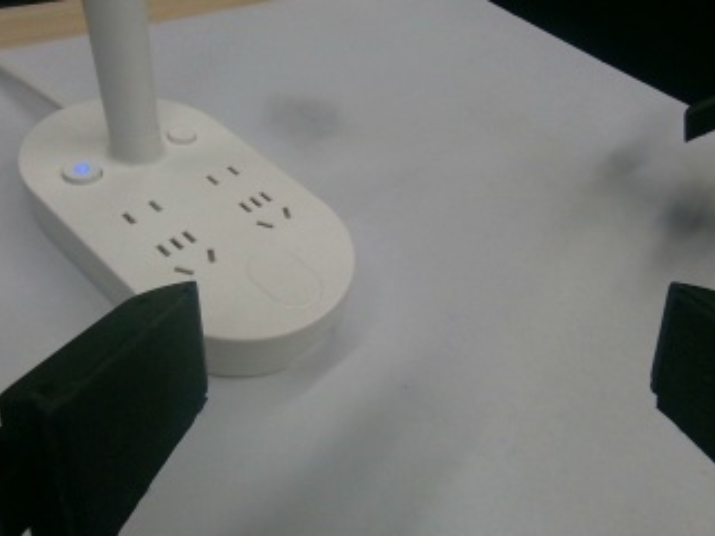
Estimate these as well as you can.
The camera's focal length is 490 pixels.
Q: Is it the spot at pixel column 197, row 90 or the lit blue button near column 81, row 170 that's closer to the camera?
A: the lit blue button near column 81, row 170
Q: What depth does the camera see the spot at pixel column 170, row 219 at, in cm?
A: 21.8 cm
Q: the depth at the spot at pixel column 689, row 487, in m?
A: 0.214 m
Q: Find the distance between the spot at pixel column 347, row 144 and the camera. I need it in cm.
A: 33.6 cm
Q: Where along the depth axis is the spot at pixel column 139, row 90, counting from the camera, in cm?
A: 21.1 cm
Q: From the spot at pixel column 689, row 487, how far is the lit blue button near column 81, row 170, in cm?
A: 31.4 cm
